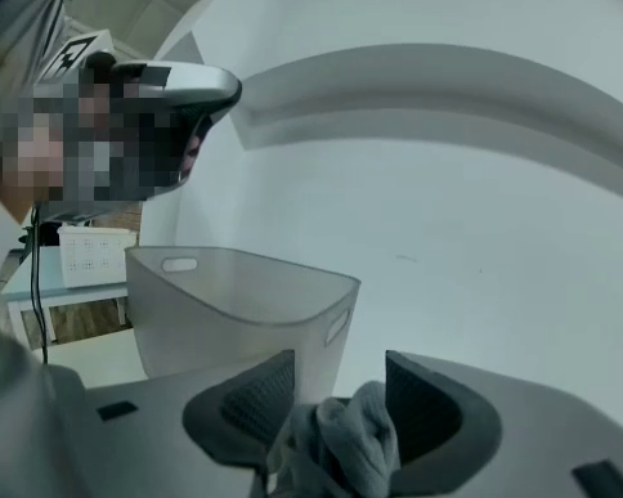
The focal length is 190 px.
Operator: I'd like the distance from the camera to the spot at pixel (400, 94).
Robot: I'd say 39.4 centimetres.
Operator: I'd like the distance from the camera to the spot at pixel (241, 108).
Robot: I'd say 58.2 centimetres.
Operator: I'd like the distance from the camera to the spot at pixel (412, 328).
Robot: I'd say 38.1 centimetres.
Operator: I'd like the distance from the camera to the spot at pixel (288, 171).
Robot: I'd say 54.5 centimetres.
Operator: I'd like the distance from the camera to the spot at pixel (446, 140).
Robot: I'd say 34.9 centimetres.
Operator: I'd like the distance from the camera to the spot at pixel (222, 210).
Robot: I'd say 61.4 centimetres.
